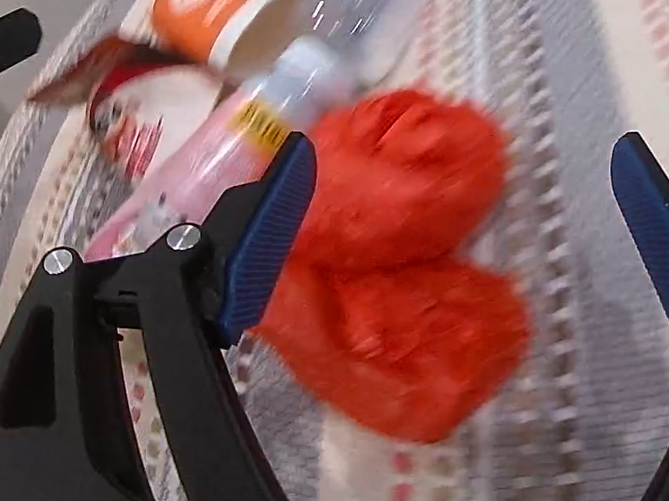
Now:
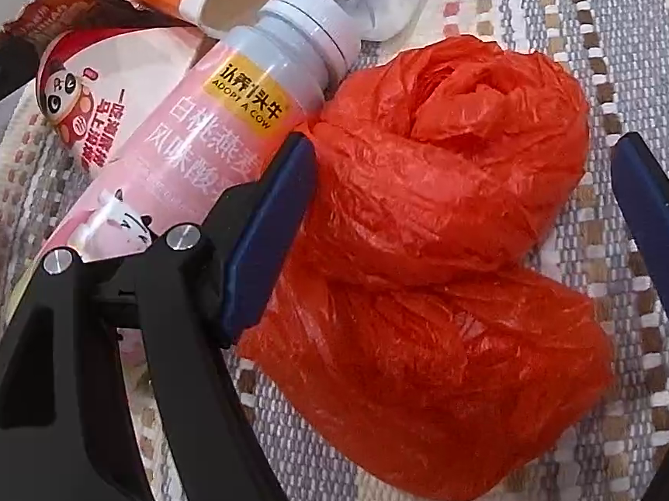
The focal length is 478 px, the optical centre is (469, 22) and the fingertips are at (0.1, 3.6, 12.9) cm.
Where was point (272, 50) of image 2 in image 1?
[284, 91]
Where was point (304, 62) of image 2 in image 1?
[308, 100]
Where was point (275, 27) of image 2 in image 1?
[285, 73]
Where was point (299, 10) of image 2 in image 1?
[304, 59]
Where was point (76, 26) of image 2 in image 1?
[119, 67]
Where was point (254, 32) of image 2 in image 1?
[269, 79]
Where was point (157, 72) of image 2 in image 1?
[189, 105]
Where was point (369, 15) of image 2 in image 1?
[361, 62]
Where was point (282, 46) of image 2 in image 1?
[291, 89]
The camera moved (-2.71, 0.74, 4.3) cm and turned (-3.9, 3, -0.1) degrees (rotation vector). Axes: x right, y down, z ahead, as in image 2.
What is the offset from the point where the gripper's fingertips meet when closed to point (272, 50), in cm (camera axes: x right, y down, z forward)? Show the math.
In image 1: (284, 91)
Lens distortion: too large to triangulate
Depth ≈ 14.0 cm
Right of the camera ≈ -6.1 cm
Down from the camera ≈ 0.9 cm
From the fingertips = (right, down, depth) − fingertips = (-6.1, 0.9, 14.0) − (0.1, 3.6, 12.9) = (-6.2, -2.7, 1.1) cm
Between the fingers? no
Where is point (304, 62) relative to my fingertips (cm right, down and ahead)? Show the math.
In image 1: (308, 100)
Lens distortion: too large to triangulate
Depth ≈ 14.3 cm
Right of the camera ≈ -5.2 cm
Down from the camera ≈ 1.2 cm
From the fingertips = (right, down, depth) − fingertips = (-5.2, 1.2, 14.3) − (0.1, 3.6, 12.9) = (-5.3, -2.4, 1.4) cm
Between the fingers? no
